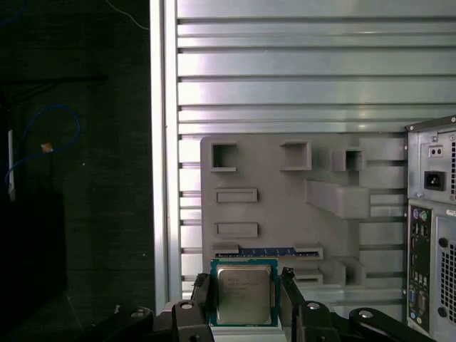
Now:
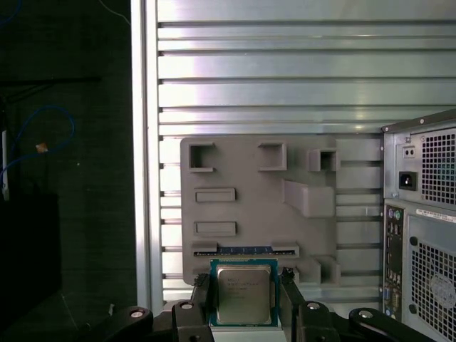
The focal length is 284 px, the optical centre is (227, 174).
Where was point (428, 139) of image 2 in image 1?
out of view
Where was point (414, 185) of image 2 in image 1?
[442, 185]
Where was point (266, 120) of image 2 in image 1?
[288, 118]
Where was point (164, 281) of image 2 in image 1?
[183, 283]
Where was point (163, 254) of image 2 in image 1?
[182, 255]
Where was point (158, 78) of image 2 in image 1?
[177, 76]
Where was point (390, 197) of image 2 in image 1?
[415, 197]
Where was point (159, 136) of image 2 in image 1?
[179, 135]
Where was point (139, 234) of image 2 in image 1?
[157, 234]
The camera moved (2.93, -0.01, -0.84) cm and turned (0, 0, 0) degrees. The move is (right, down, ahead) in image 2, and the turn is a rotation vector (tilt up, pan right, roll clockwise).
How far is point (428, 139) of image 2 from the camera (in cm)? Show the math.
In image 1: out of view, so can't triangulate
Depth by eye ≈ 33.0 cm
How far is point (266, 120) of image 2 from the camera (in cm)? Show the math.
In image 1: (288, 118)
Lens distortion: small
With the camera's turn undone = (288, 118) rotated by (0, 0, 0) degrees = (288, 118)
Disparity in x = 288 - 266 = 22 px
Pixels from centre = 288 - 227 = 61 px
Depth = (focal length * move right - pixels from centre * move ahead) / disparity = (284 * 2.93 - 61 * (-0.84)) / 22 = (832.12 - (-51.24)) / 22 = 883.36 / 22 = 40.2 cm
